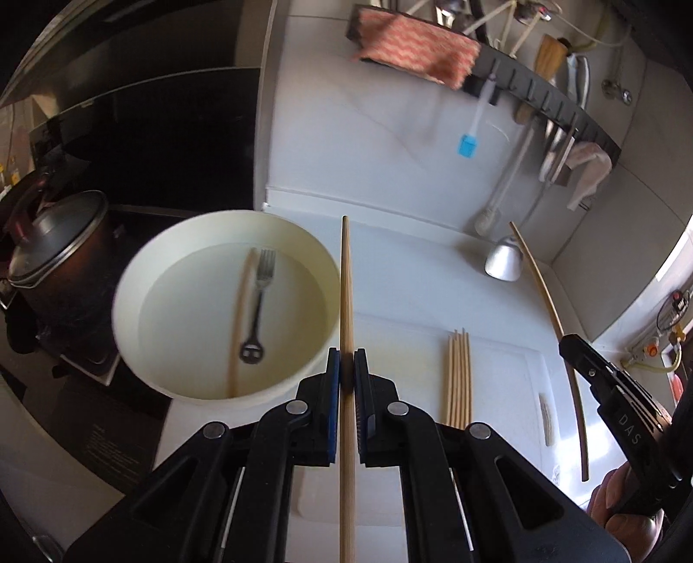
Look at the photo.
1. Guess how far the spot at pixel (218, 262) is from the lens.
Relative to the camera, the spot at pixel (218, 262) sits at a depth of 36.7cm.
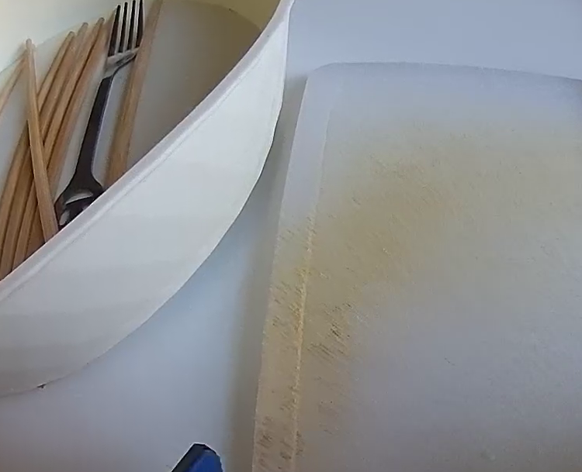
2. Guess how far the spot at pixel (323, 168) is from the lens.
Relative to the camera, the spot at pixel (323, 168) sits at a depth of 20.2cm.
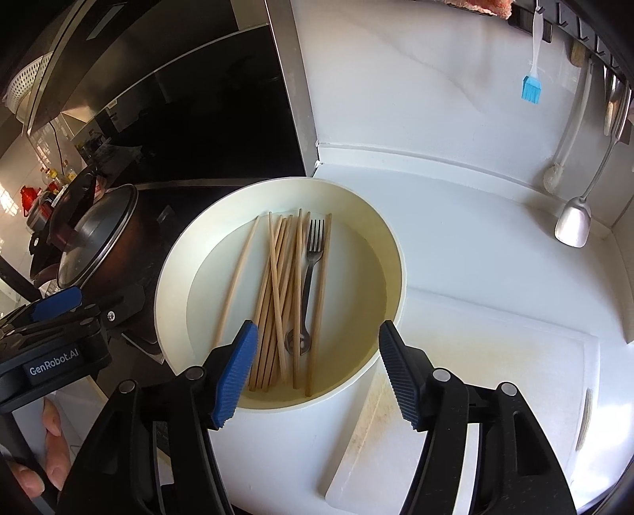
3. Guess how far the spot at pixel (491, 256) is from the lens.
Relative to the camera, the spot at pixel (491, 256) sits at a depth of 29.8cm.
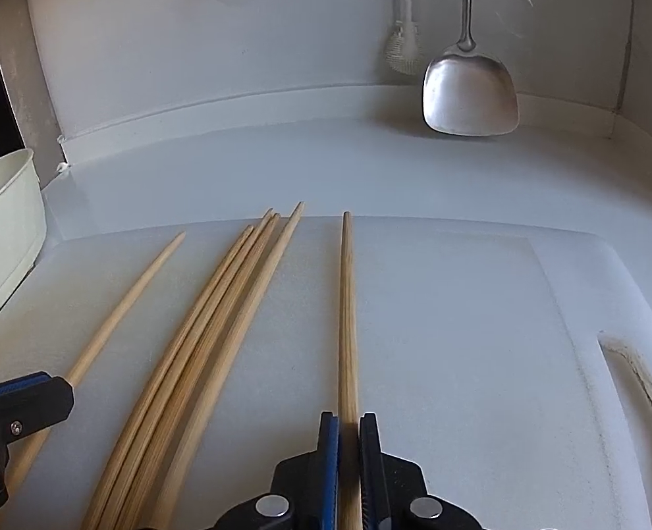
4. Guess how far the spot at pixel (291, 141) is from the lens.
Relative to the camera, the spot at pixel (291, 141) sits at a depth of 39.8cm.
